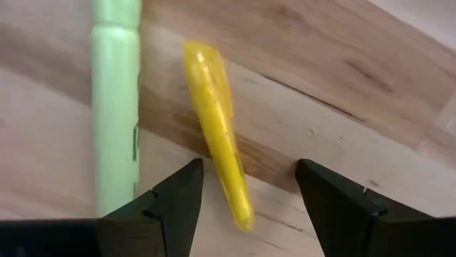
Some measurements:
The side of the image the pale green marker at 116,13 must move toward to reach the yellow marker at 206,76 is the right.
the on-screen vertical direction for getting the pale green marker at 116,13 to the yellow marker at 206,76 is down
